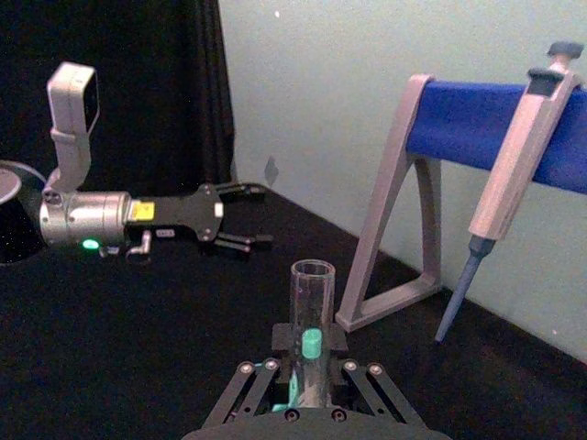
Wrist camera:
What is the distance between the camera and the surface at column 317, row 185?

0.713 m

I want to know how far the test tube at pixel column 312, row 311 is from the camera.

0.138 m

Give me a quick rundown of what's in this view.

A gripper at the bottom of the frame is holding a clear tube upright, with something teal visible through it. On the left is another robot arm with a two-finger gripper, and on the right a pipette hangs on a grey and blue stand. The table is covered in black, with a black curtain and a pale wall behind.

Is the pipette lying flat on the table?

No, it's hanging on the stand.

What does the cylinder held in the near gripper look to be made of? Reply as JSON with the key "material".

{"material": "clear glass or plastic"}

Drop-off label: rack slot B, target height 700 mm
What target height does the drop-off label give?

The label gives a target height of 700 mm.

